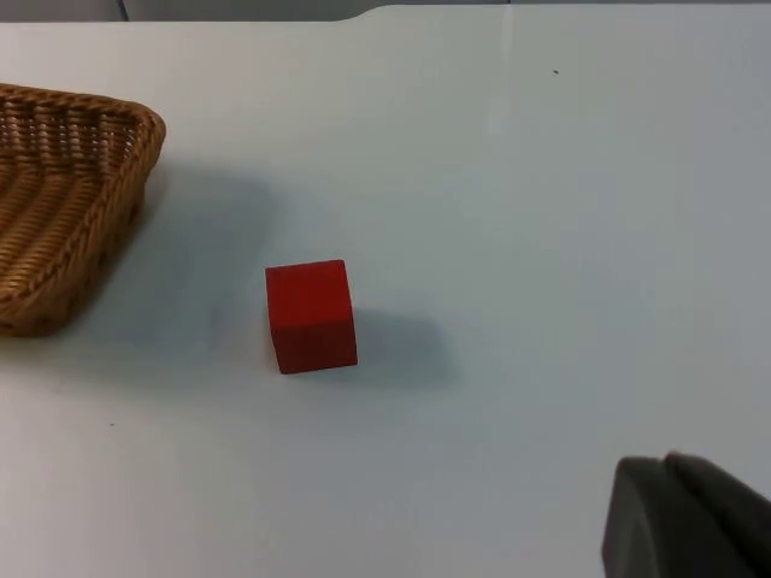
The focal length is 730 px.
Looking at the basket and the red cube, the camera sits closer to the red cube.
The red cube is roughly 5 cm across.
